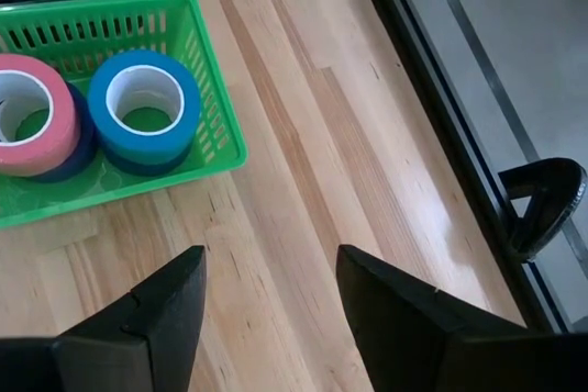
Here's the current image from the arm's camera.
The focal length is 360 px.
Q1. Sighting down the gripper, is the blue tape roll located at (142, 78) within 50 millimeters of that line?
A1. No.

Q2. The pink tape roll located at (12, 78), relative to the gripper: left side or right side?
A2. Left.

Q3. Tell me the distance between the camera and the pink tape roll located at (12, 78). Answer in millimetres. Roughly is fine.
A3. About 184 millimeters.

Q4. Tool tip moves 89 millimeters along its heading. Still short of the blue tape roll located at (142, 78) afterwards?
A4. Yes.

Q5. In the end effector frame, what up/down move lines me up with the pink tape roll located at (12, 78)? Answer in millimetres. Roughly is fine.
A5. 50 millimeters up.

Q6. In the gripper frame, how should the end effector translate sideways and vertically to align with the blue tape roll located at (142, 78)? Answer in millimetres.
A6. 69 millimeters left, 49 millimeters up.

